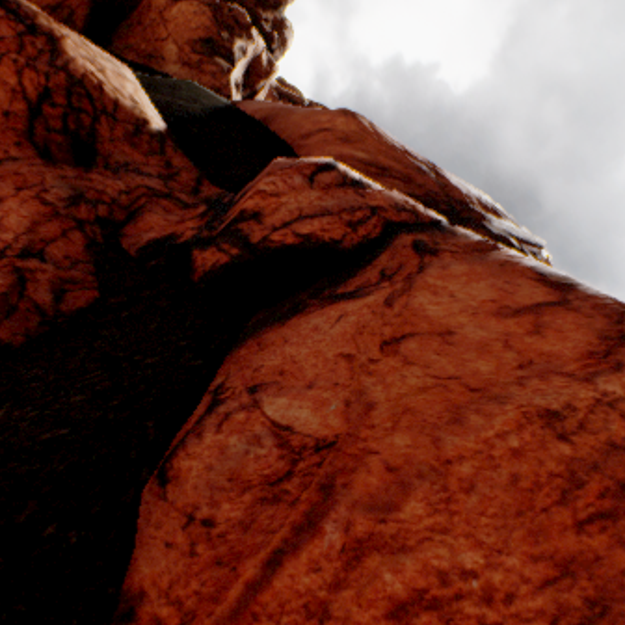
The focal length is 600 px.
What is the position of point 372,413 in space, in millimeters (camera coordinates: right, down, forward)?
(387, 645, 3615)

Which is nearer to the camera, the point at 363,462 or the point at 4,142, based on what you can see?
the point at 363,462

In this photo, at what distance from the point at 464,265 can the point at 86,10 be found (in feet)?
64.8

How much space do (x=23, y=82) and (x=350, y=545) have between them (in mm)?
6468

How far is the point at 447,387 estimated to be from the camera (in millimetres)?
3608

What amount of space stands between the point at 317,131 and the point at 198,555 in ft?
25.9

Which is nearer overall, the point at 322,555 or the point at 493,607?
the point at 493,607

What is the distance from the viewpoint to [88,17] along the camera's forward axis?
20699mm

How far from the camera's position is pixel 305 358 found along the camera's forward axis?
14.8 feet

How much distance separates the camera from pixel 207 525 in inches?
140

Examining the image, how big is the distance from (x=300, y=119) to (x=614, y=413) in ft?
27.6

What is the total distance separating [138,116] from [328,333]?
464 centimetres

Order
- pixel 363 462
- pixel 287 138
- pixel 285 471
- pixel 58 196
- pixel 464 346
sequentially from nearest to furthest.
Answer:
pixel 363 462, pixel 285 471, pixel 464 346, pixel 58 196, pixel 287 138

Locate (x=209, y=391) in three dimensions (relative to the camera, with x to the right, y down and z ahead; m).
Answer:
(-0.79, 0.66, 4.75)

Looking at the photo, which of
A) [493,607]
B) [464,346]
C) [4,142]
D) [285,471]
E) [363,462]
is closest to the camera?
[493,607]

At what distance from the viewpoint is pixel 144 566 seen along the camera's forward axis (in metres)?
3.70

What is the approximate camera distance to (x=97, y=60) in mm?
8262

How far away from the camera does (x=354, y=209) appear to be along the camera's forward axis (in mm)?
5765

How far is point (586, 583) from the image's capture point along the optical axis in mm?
2802

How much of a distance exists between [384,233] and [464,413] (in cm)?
245

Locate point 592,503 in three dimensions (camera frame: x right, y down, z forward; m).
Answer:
(1.52, 1.03, 2.97)

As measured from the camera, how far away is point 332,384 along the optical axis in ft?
13.4

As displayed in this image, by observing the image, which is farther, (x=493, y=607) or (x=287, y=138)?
(x=287, y=138)
